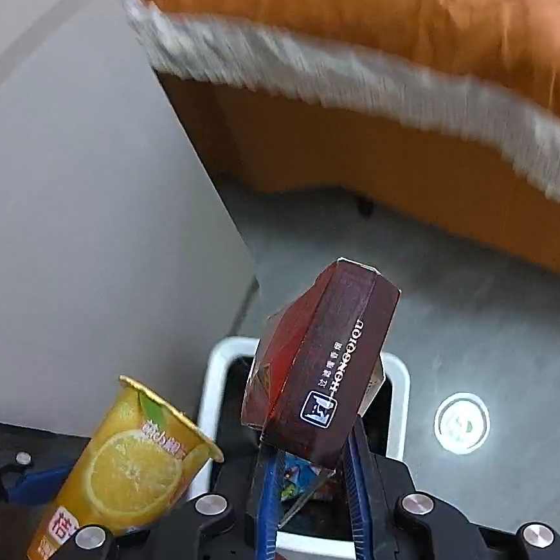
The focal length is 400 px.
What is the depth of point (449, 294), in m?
0.720
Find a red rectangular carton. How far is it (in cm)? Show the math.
Location: (325, 362)
Edges: (273, 446), (374, 269)
Span in pixels = √((374 − 273)² + (446 − 269)²) = 204 px
Actual span ≈ 5.4 cm
Distance = focal length × actual span / span in pixels = 400 × 5.4 / 204 = 10.6 cm
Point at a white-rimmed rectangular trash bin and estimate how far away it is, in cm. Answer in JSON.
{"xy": [398, 391], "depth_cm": 38.7}
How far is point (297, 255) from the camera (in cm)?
78.2
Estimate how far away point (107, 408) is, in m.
0.395
